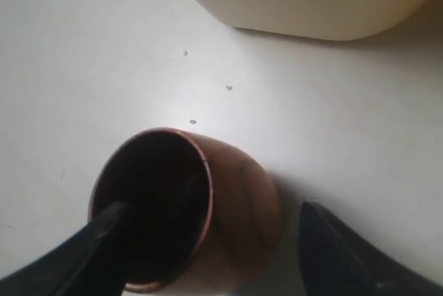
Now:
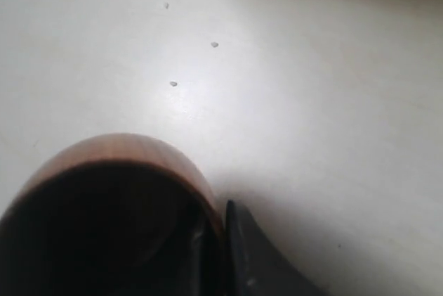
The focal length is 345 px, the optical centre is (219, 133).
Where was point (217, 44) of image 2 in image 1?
[231, 88]
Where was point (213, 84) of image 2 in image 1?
[229, 122]
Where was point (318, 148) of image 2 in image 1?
[323, 180]
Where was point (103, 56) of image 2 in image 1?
[127, 95]
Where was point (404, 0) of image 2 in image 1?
[392, 55]
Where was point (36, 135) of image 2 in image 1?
[64, 166]
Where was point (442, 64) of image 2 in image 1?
[426, 110]
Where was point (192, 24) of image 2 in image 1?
[209, 70]
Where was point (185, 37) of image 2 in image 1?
[203, 80]
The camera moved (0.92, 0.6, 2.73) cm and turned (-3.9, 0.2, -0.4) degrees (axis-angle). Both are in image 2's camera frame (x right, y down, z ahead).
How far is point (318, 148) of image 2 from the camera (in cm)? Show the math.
In image 1: (323, 180)
Lens distortion: small
With the camera's turn undone = (323, 180) rotated by (3.9, -0.2, 0.4) degrees = (321, 157)
Shift in y = 157 - 148 = 9 px, too small to triangulate
Estimated depth ≈ 16.4 cm
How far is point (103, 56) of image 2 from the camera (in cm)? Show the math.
In image 1: (127, 95)
Lens distortion: small
With the camera's turn undone = (127, 95) rotated by (3.9, -0.2, 0.4) degrees = (125, 70)
Shift in x = 125 - 103 = 22 px
Pixels from centre = 125 - 219 = -94 px
Depth = (focal length × move right - pixels from centre × move ahead) / shift = (345 × 0.92 - (-94) × 2.73) / 22 = (317.4 - (-256.62)) / 22 = 574.02 / 22 = 26.1 cm
